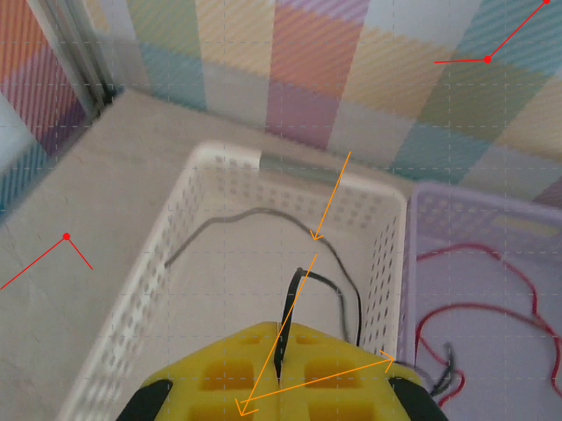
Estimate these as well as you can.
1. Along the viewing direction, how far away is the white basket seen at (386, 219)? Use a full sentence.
The distance from the camera to the white basket seen at (386, 219) is 13.4 in.
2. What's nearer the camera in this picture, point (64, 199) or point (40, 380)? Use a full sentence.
Between point (64, 199) and point (40, 380), the one closer to the camera is point (40, 380).
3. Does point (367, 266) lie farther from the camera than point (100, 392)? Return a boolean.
True
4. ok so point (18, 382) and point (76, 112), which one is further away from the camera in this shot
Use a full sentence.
Depth comparison of point (18, 382) and point (76, 112): the farther is point (76, 112).
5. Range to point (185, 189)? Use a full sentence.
Relative to the camera, point (185, 189) sits at a depth of 12.6 in.
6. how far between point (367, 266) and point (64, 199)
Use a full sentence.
Between point (367, 266) and point (64, 199), the distance is 13.6 in.
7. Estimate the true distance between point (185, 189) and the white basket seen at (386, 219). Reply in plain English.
Straight-line distance, point (185, 189) to the white basket seen at (386, 219): 7.7 in.
